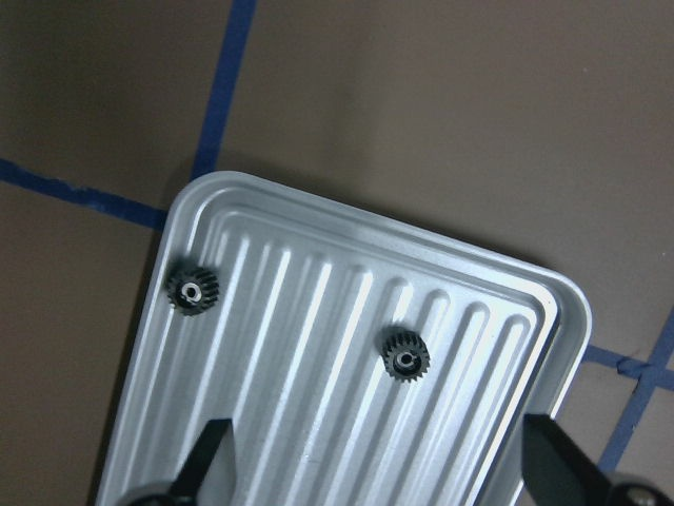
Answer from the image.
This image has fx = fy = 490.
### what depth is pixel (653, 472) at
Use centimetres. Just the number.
25.3

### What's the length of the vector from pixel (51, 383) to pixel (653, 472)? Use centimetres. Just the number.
31.4

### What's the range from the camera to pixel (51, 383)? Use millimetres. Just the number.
249

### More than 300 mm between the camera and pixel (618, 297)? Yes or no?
No.

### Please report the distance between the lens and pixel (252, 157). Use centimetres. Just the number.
22.4

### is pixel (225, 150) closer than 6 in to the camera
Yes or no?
No.

